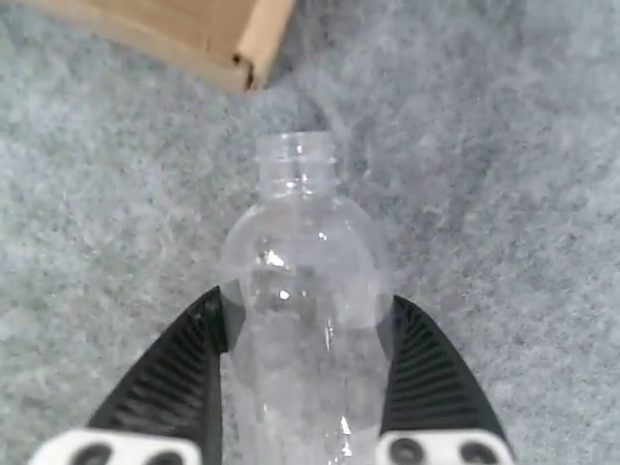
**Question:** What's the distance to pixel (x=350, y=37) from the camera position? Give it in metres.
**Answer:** Approx. 0.120 m.

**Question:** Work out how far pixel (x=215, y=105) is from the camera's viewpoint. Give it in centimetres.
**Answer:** Approx. 11.9 cm.

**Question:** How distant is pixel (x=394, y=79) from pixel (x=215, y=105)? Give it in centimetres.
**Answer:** Approx. 5.1 cm.

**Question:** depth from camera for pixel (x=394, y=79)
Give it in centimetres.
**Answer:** Approx. 12.4 cm.

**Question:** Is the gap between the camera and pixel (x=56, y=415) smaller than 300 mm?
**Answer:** Yes.

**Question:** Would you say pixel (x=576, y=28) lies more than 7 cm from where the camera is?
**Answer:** Yes.

